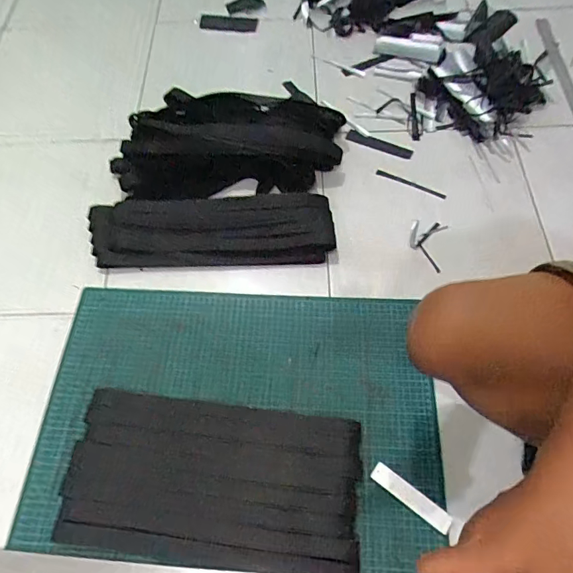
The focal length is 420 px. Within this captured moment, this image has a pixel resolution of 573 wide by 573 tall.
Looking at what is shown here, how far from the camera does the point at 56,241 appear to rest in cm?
77.1

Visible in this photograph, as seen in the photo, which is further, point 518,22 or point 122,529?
point 518,22

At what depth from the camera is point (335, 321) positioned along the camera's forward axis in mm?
687

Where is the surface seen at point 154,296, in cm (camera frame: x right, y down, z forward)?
(-22.6, 1.7, 71.3)

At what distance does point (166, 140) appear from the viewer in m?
0.802

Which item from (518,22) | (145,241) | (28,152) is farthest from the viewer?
(518,22)

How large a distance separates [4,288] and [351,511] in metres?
0.684

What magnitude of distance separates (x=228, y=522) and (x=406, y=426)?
28.4cm

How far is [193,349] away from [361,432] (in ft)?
0.949

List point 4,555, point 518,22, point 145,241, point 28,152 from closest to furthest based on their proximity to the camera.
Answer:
point 4,555
point 145,241
point 28,152
point 518,22

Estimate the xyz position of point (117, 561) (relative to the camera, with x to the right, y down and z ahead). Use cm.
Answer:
(-22.5, 36.6, 55.2)

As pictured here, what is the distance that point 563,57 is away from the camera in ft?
3.022

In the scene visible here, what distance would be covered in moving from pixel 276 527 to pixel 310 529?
4.4 centimetres

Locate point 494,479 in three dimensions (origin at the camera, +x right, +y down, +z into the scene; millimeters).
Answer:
(290, 270, 579)

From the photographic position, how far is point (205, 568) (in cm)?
54.4

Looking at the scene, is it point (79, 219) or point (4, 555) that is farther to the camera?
point (79, 219)

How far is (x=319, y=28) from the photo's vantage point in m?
1.007

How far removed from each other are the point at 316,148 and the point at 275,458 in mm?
534

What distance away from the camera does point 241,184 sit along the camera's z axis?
0.827 m

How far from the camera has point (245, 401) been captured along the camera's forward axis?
630mm

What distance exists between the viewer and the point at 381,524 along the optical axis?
559 mm

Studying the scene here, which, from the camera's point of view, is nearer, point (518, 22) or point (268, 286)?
point (268, 286)

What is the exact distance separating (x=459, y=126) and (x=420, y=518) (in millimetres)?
720
